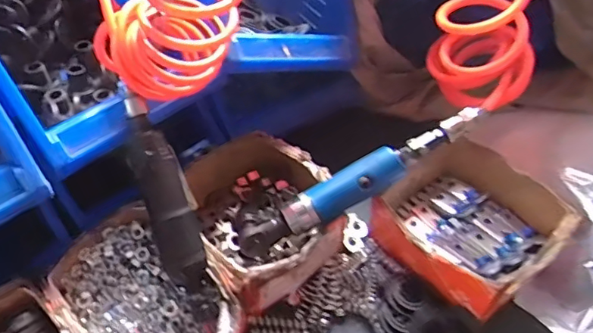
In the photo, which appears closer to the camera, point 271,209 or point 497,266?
point 497,266

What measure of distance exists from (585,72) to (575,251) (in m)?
0.220

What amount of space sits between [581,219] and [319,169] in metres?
0.247

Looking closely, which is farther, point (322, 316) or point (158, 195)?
point (322, 316)

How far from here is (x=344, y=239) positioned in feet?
1.881

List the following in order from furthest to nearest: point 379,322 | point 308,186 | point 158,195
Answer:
point 308,186 > point 379,322 > point 158,195

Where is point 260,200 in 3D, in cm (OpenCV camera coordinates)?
(-4.2, 3.9, 58.7)

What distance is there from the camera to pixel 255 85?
73.1 cm

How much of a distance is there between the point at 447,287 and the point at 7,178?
1.319 feet

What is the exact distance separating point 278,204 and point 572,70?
0.361 m

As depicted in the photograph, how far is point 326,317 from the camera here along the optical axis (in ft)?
1.701

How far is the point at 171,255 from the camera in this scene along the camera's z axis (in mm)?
458

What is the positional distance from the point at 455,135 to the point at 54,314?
0.402 metres

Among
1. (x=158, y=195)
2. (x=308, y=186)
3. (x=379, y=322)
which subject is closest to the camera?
(x=158, y=195)

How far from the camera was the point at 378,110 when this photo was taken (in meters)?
0.683

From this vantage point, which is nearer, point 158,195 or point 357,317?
point 158,195

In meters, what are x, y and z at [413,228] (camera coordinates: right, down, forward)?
(0.124, 0.066, 0.573)

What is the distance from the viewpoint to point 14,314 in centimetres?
45.0

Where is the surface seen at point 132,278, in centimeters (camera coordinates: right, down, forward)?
(-16.2, 11.1, 50.6)

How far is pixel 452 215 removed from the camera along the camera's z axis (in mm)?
577

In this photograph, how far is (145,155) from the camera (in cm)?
43.5

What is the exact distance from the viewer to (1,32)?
1.682 feet

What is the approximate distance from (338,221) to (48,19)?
397 mm
